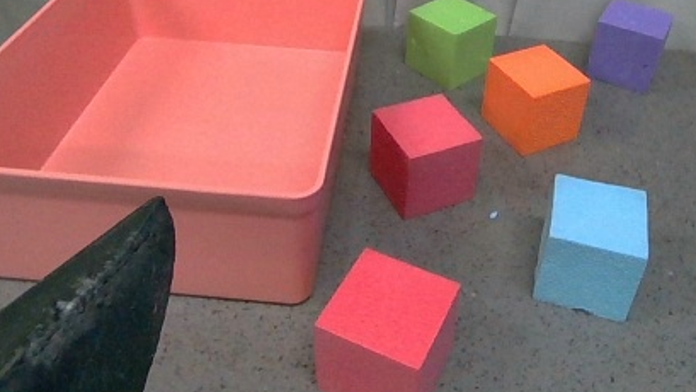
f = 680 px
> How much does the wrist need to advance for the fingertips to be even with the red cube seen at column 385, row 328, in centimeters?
About 16.1 cm along the axis.
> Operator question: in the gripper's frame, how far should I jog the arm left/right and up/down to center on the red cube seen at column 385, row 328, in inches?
The gripper should go 0.5 in to the left and 8.0 in down.
